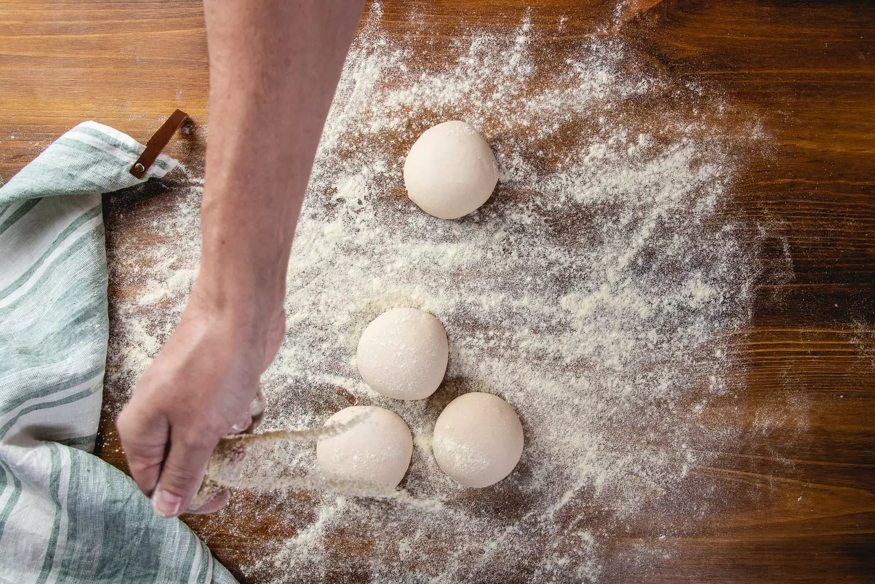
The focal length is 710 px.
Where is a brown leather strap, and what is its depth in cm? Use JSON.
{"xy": [157, 144], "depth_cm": 68.5}
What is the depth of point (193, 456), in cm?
46.1
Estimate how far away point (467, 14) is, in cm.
70.9
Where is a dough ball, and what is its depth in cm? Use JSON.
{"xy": [450, 171], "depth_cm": 64.8}
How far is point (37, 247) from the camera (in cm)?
69.5
